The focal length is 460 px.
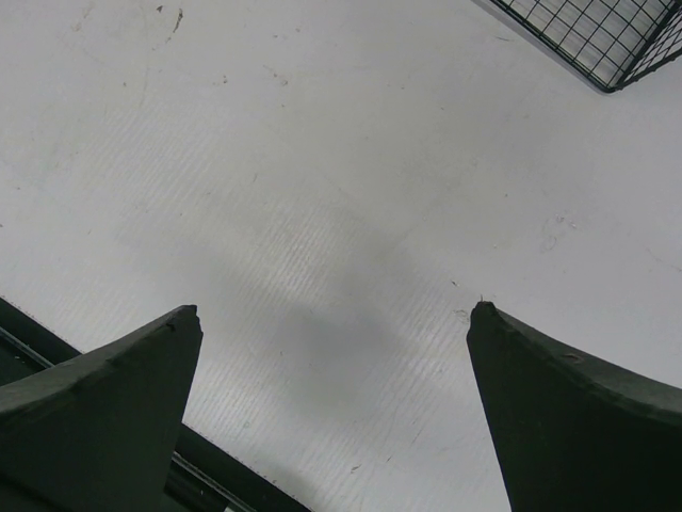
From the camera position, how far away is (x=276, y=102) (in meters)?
0.32

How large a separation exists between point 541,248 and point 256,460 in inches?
9.56

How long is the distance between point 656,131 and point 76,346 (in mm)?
431

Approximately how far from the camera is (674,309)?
0.31 m

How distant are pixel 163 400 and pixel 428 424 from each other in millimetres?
233

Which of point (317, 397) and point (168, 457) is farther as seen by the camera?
point (317, 397)

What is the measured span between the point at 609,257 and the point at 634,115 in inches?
3.98

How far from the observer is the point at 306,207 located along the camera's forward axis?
12.57 inches

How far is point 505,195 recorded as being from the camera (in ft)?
1.04

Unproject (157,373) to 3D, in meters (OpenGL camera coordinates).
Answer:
(-0.045, -0.029, -0.112)

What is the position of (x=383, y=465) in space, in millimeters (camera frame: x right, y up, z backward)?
(28, -141, -309)

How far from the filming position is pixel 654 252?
31.4 cm

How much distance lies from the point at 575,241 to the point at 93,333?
13.37 inches

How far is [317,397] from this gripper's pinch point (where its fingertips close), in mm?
180

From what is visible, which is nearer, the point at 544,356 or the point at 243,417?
the point at 544,356

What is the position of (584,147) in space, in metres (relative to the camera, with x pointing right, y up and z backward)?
(0.169, 0.075, -0.319)

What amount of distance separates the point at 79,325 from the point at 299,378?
0.16 m

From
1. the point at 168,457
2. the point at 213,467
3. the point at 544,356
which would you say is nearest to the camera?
the point at 544,356

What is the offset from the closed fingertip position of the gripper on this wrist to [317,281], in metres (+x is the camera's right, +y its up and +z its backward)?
(-0.014, 0.002, -0.167)

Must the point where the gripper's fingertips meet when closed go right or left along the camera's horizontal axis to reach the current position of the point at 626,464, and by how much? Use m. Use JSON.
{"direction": "right", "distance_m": 0.045}

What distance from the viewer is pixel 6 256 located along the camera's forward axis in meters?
0.32

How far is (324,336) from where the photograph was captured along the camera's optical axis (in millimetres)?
314

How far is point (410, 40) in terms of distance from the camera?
0.33 metres

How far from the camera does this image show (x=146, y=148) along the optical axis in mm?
323

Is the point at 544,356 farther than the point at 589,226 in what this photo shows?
No

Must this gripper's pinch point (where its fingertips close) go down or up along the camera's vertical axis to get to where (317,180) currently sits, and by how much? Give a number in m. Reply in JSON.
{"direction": "up", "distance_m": 0.071}

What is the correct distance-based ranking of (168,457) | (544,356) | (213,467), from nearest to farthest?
1. (544,356)
2. (168,457)
3. (213,467)
